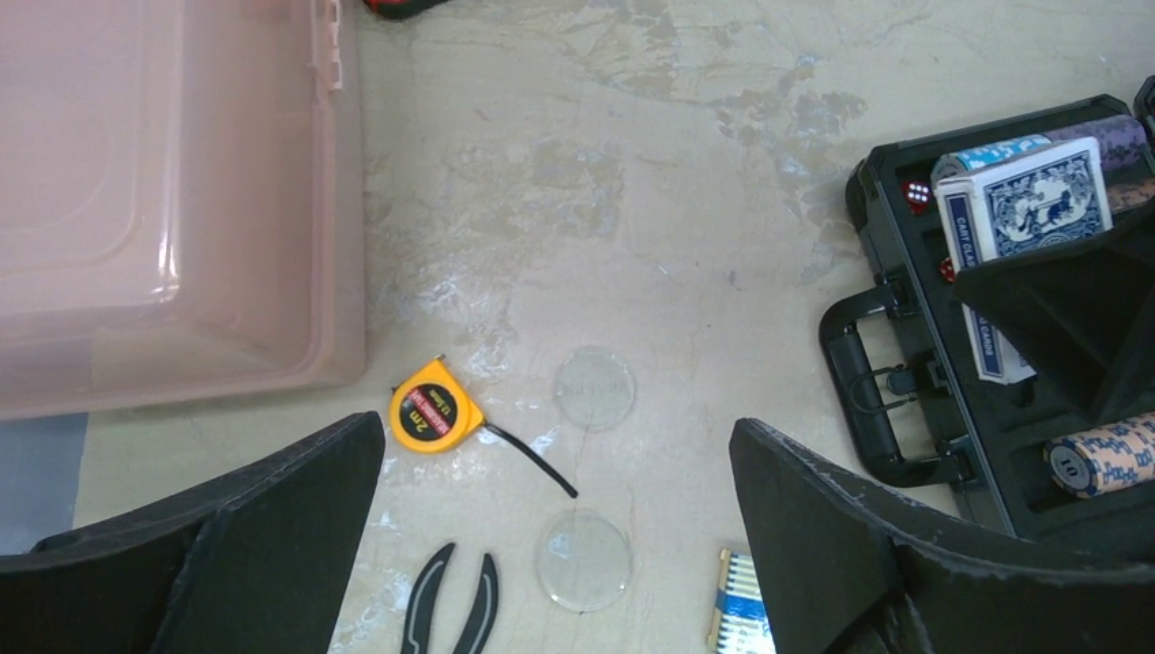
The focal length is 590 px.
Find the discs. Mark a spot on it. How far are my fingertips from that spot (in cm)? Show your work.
Where the fingertips would meet: at (555, 427), depth ≈ 14.8 cm
Discs: at (594, 388), depth ≈ 43.2 cm
Forward = object depth - fingertip depth = 43.2 - 14.8 = 28.4 cm
Right of the fingertips ≈ 1.4 cm
Down from the fingertips ≈ 1.9 cm
Distance = √(forward² + right² + down²) = √(28.4² + 1.4² + 1.9²) = 28.5 cm
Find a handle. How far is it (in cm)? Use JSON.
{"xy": [871, 410], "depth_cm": 41.2}
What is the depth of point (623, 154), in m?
0.474
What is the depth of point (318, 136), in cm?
34.3
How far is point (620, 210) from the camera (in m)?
0.464
